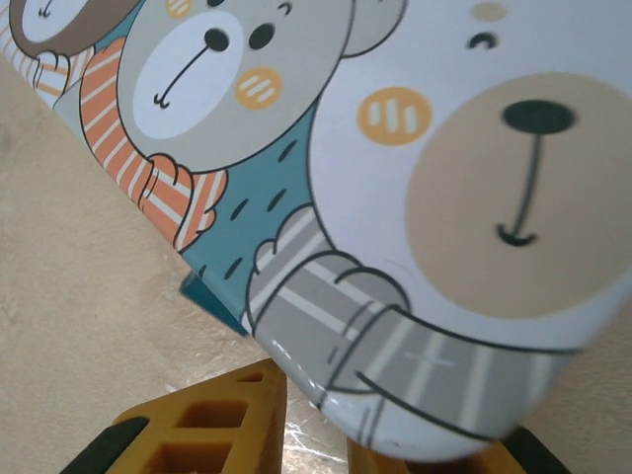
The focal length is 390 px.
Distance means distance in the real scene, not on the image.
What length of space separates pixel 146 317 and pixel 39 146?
0.403 feet

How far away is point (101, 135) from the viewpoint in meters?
0.072

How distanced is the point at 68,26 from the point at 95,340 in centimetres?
12.3

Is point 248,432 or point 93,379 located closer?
point 248,432

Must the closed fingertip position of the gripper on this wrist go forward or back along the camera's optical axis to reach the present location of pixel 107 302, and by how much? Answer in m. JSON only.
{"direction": "forward", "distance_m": 0.065}

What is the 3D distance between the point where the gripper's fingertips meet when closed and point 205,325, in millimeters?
60

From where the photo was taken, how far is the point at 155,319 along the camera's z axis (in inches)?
5.78

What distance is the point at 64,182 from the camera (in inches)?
7.33

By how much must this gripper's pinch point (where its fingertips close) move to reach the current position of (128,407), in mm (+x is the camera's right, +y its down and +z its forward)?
(-72, 29, 50)

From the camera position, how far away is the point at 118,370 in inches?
5.87

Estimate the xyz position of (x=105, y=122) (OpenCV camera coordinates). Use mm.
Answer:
(-40, -21, 72)

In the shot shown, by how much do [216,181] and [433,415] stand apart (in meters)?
0.044

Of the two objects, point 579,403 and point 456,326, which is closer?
point 456,326

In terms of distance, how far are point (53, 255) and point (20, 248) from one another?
2.8 cm

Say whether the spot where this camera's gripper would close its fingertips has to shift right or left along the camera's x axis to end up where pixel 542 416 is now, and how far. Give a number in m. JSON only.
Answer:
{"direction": "right", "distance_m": 0.054}

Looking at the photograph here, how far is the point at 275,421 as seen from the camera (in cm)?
7.3

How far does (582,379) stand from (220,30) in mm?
108

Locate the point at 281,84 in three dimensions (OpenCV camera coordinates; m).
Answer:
(-0.005, -0.023, 0.057)

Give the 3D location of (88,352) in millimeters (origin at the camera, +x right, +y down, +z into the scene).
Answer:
(-95, 48, 158)

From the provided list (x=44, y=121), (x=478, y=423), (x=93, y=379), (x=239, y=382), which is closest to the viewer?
(x=478, y=423)

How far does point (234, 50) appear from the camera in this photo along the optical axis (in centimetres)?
6.2

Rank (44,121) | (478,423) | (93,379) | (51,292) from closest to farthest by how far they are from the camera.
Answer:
(478,423) → (93,379) → (51,292) → (44,121)

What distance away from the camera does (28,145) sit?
205mm

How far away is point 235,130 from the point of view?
0.198ft

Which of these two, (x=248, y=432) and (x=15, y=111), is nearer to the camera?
(x=248, y=432)

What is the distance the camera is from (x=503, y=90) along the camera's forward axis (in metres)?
0.046
